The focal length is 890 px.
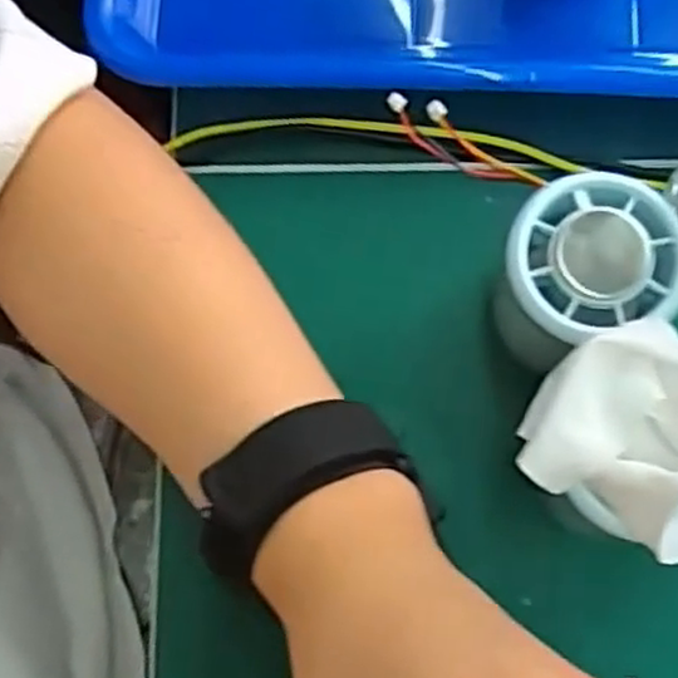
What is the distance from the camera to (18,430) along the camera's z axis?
43.5 centimetres

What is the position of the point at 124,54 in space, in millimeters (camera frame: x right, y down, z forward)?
(-78, -104, 340)

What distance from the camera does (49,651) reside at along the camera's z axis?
0.388 meters

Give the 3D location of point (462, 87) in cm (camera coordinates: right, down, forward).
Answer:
(4.5, -9.0, 32.5)

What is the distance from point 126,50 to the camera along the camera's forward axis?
34.0 centimetres

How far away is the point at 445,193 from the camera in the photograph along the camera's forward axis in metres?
0.347

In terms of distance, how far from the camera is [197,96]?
34.0cm

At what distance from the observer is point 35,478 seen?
42.4 centimetres

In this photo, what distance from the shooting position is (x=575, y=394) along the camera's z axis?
0.250m

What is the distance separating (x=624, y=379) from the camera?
248 mm

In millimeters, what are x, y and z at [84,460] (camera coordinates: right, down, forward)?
(-124, 61, 444)

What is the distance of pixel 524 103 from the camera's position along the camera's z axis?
325mm
